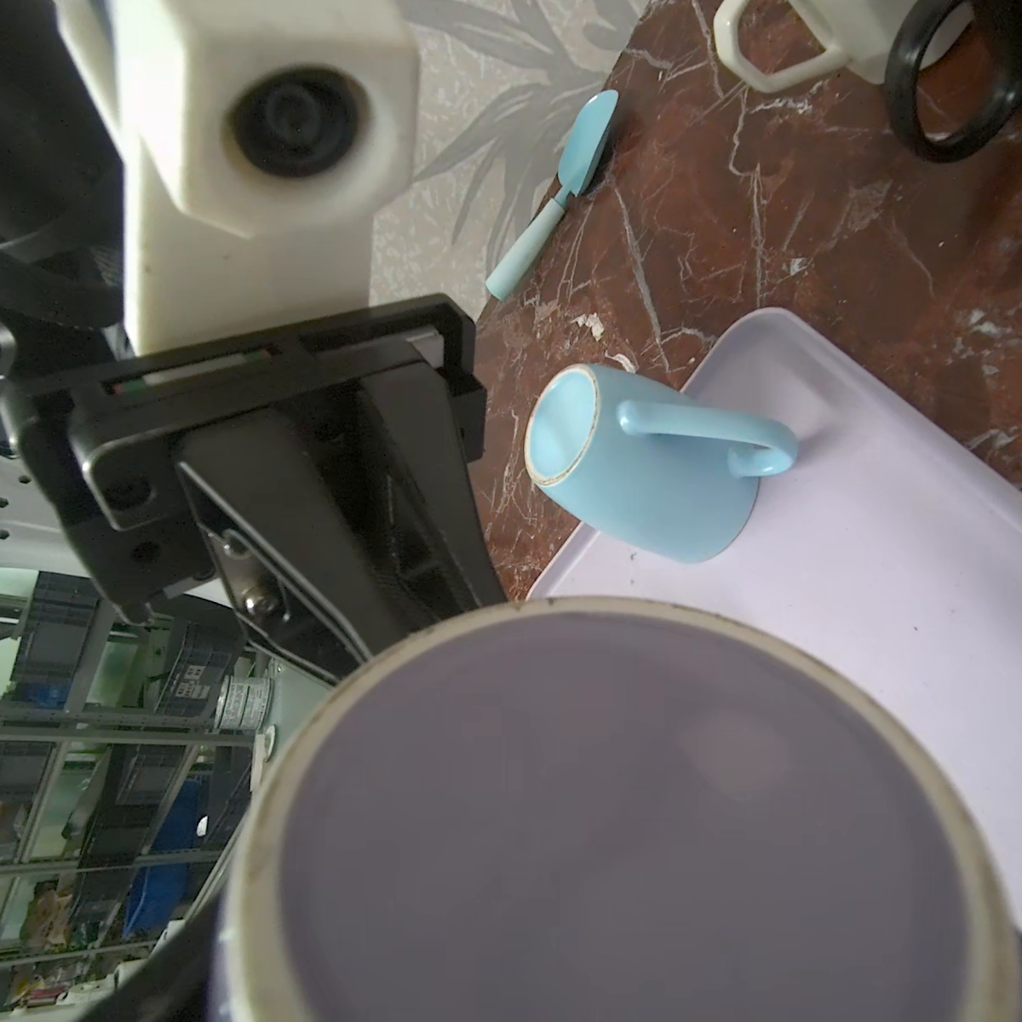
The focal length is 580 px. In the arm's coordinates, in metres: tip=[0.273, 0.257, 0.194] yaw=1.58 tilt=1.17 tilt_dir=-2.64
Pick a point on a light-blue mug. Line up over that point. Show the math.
Light-blue mug: at (652, 462)
Going straight down, the gripper lands at: (583, 844)
Offset right in the image ≈ -0.067 m (measured parallel to the ground, though from here the point appears right of the landing spot)
Offset up in the image ≈ 0.144 m
Image right, in the arm's axes = (cos(yaw), sin(yaw)) = (cos(1.58), sin(1.58)) = (-0.009, 1.000)
Image up, in the arm's axes = (-sin(yaw), cos(yaw)) = (-1.000, -0.009)
Move = offset right × image right + offset up × image up = -0.067 × (-0.009, 1.000) + 0.144 × (-1.000, -0.009) = (-0.143, -0.068) m
Goal = tip + move = (0.273, 0.257) + (-0.143, -0.068) = (0.130, 0.189) m
Distance to move = √((-0.143)² + (-0.068)²) = 0.158 m
Lined up before moving (within 0.02 m)? 0.158 ≥ 0.02, so no
